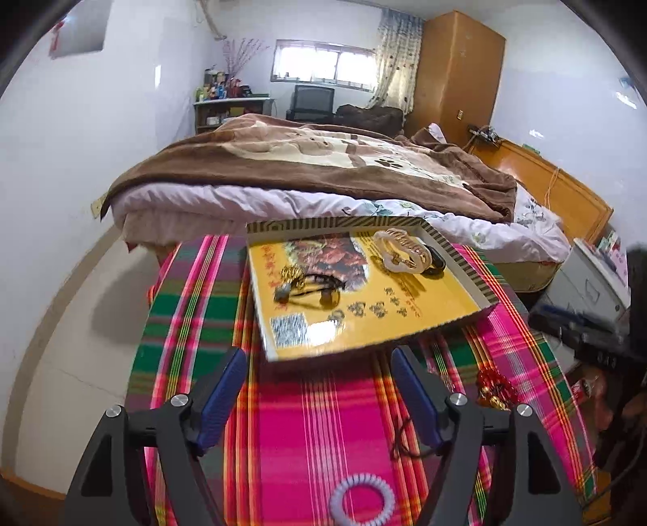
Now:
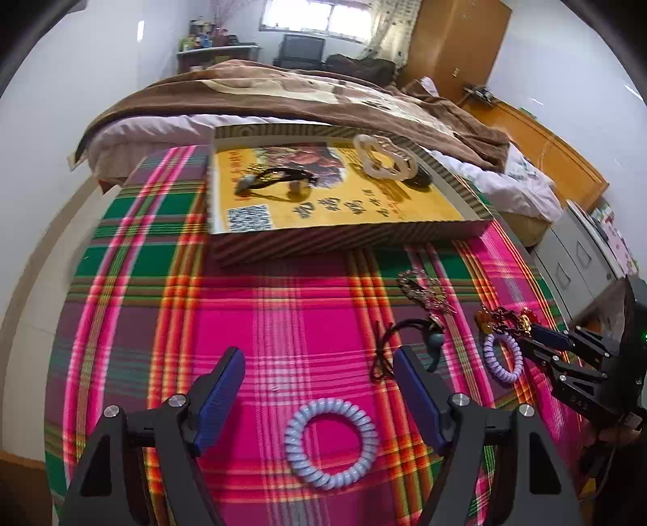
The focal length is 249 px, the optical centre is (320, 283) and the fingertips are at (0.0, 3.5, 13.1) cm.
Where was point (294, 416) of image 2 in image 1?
[336, 487]
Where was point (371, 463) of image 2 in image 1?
[389, 514]
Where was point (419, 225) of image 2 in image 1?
[433, 328]
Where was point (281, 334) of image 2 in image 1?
[325, 430]
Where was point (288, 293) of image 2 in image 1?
[328, 397]
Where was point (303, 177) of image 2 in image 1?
[333, 286]
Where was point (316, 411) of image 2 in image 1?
[352, 483]
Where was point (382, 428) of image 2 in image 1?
[398, 492]
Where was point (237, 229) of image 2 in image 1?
[282, 342]
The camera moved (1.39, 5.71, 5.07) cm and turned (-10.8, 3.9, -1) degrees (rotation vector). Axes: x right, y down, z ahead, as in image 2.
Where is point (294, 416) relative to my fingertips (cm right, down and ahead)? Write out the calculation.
Match in image 1: (336, 487)
Lens distortion: too large to triangulate
Depth by eye ≈ 12.3 cm
Right of the camera ≈ -1.4 cm
Down from the camera ≈ 7.3 cm
From the fingertips = (right, down, depth) - fingertips = (-1.4, 7.3, 12.3) - (0.0, 3.5, 13.1) = (-1.4, 3.8, -0.8) cm
Between the fingers? no
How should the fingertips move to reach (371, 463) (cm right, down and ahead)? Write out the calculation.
Match in image 1: (389, 514)
Lens distortion: too large to triangulate
Depth by eye ≈ 11.2 cm
Right of the camera ≈ 2.8 cm
Down from the camera ≈ 10.2 cm
From the fingertips = (right, down, depth) - fingertips = (2.8, 10.2, 11.2) - (0.0, 3.5, 13.1) = (2.8, 6.7, -1.9) cm
Between the fingers? no
